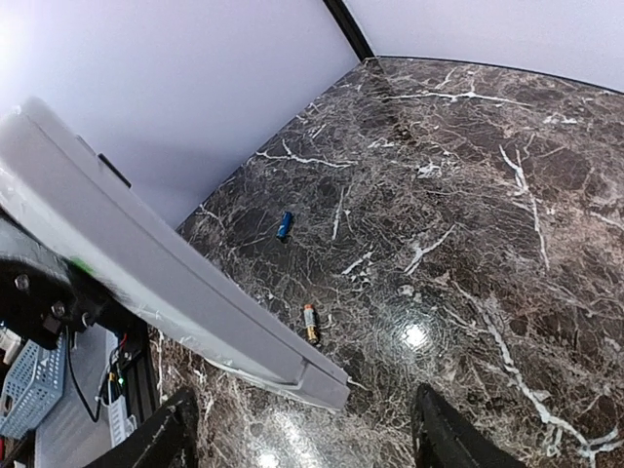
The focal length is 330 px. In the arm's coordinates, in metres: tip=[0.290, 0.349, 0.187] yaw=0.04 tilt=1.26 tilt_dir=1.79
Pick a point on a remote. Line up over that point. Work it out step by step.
Remote: at (146, 263)
Going straight down, the gripper lands at: (425, 447)
Gap right in the picture: about -0.002 m
Gap up in the picture: about 0.014 m
Picture right, in the arm's axes = (cos(yaw), sin(yaw)) = (cos(0.04), sin(0.04)) = (0.999, 0.040)
Picture up, in the arm's axes = (-sin(yaw), cos(yaw)) = (-0.040, 0.999)
Move = gap right * picture right + gap up * picture up = -0.002 * (0.999, 0.040) + 0.014 * (-0.040, 0.999) = (-0.003, 0.014) m
Goal = tip + move = (0.290, 0.349) + (-0.003, 0.014) = (0.287, 0.363) m
Distance to move = sqrt((-0.003)^2 + 0.014^2) = 0.014 m
Lined up before moving (within 0.02 m)? 0.014 < 0.02, so yes
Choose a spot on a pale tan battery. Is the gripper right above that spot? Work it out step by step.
Pale tan battery: at (310, 322)
Going straight down, the gripper lands at: (425, 447)
Gap right in the picture: about -0.092 m
Gap up in the picture: about 0.140 m
Picture right, in the arm's axes = (cos(yaw), sin(yaw)) = (cos(0.04), sin(0.04)) = (0.999, 0.040)
Picture up, in the arm's axes = (-sin(yaw), cos(yaw)) = (-0.040, 0.999)
Move = gap right * picture right + gap up * picture up = -0.092 * (0.999, 0.040) + 0.140 * (-0.040, 0.999) = (-0.098, 0.136) m
Goal = tip + move = (0.290, 0.349) + (-0.098, 0.136) = (0.192, 0.485) m
Distance to move = sqrt((-0.098)^2 + 0.136^2) = 0.168 m
Lined up (within 0.02 m)? 0.168 >= 0.02, so no
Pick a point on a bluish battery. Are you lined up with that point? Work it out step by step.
Bluish battery: at (284, 225)
Going straight down, the gripper lands at: (425, 447)
Gap right in the picture: about -0.131 m
Gap up in the picture: about 0.300 m
Picture right, in the arm's axes = (cos(yaw), sin(yaw)) = (cos(0.04), sin(0.04)) = (0.999, 0.040)
Picture up, in the arm's axes = (-sin(yaw), cos(yaw)) = (-0.040, 0.999)
Move = gap right * picture right + gap up * picture up = -0.131 * (0.999, 0.040) + 0.300 * (-0.040, 0.999) = (-0.143, 0.294) m
Goal = tip + move = (0.290, 0.349) + (-0.143, 0.294) = (0.147, 0.643) m
Distance to move = sqrt((-0.143)^2 + 0.294^2) = 0.327 m
Lined up (within 0.02 m)? 0.327 >= 0.02, so no
